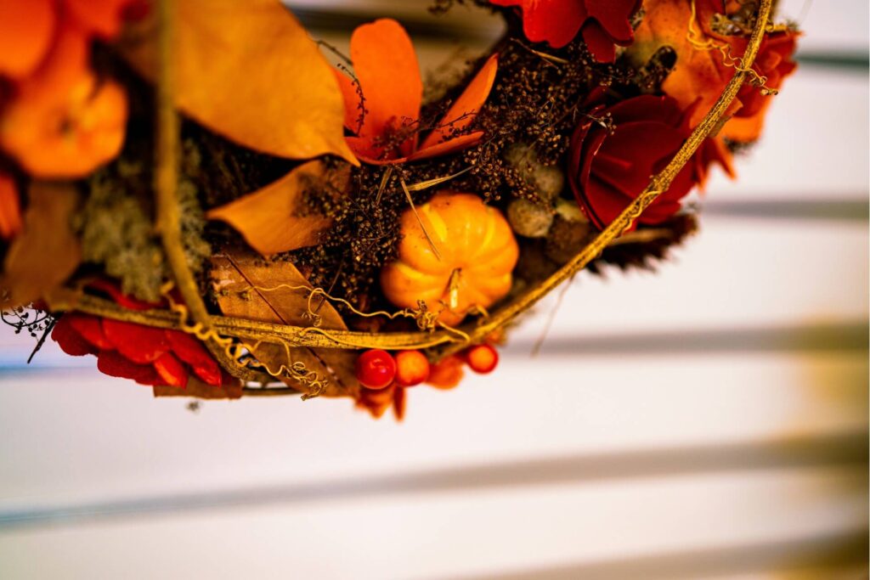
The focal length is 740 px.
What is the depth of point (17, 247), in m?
0.178
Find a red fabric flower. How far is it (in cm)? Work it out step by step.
Position in the image: (137, 348)
Edges: (59, 322), (232, 379)
Apparent span = √((232 - 59)² + (379 - 322)²) = 182 px
Real span ≈ 5.3 cm
Distance from the camera = focal length × real span / apparent span = 740 × 5.3 / 182 = 21.5 cm
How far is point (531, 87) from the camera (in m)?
0.226
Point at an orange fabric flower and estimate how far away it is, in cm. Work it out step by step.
Position in the image: (402, 100)
Edges: (352, 59), (465, 147)
Apparent span = √((465 - 352)² + (147 - 59)²) = 143 px
Real span ≈ 4.4 cm
Distance from the camera = focal length × real span / apparent span = 740 × 4.4 / 143 = 22.8 cm
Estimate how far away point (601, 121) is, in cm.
21.9
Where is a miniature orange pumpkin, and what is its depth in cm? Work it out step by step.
Position in the image: (450, 256)
Edges: (390, 300), (506, 220)
Apparent span = √((506 - 390)² + (300 - 220)²) = 141 px
Real span ≈ 4.3 cm
Distance from the camera = focal length × real span / apparent span = 740 × 4.3 / 141 = 22.6 cm
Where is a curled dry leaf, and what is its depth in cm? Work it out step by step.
Position in the image: (282, 308)
Edges: (221, 256), (355, 395)
Apparent span = √((355 - 221)² + (395 - 256)²) = 193 px
Real span ≈ 5.6 cm
Distance from the camera = focal length × real span / apparent span = 740 × 5.6 / 193 = 21.5 cm
